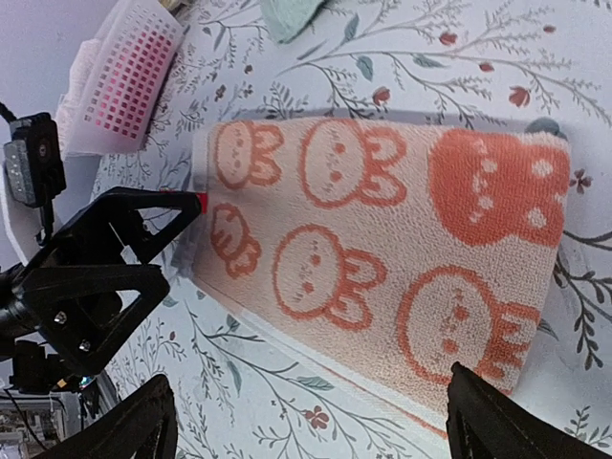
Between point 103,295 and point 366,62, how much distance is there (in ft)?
0.73

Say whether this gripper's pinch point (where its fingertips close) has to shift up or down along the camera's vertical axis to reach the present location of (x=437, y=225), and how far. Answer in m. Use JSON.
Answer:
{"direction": "up", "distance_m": 0.053}

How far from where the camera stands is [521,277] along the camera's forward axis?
10.2 cm

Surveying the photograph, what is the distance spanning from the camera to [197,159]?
24.4 cm

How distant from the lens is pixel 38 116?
141 millimetres

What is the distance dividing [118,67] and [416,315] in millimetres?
394

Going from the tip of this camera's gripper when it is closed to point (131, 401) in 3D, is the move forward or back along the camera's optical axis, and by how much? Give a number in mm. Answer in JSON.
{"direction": "back", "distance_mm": 21}

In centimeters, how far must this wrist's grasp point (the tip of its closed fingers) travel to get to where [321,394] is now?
8.2

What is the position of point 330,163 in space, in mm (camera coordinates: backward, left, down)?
(-167, -12, -33)

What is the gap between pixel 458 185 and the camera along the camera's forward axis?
12.1 cm

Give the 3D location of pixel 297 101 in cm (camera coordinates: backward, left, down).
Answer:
(-21.4, 0.7, -8.7)

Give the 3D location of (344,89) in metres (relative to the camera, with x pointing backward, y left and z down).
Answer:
(-0.190, -0.023, -0.086)

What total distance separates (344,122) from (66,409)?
2.867 ft

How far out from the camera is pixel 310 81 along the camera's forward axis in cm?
21.0

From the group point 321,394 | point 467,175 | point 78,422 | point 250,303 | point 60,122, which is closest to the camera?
point 467,175

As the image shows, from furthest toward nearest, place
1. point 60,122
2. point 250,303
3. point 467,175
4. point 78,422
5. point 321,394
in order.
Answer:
1. point 78,422
2. point 60,122
3. point 250,303
4. point 321,394
5. point 467,175

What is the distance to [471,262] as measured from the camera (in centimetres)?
11.5

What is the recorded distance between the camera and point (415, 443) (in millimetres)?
127

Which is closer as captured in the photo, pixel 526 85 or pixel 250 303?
pixel 526 85

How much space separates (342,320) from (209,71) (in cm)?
28.8

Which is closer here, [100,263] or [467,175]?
[467,175]

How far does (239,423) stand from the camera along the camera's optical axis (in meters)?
0.20

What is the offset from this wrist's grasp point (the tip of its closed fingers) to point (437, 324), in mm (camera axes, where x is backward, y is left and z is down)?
(-29, -52, -13)

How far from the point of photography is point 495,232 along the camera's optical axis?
10.9 centimetres

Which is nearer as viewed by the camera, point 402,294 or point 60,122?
point 402,294

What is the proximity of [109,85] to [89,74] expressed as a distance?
55 millimetres

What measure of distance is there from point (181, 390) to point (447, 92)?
0.30 m
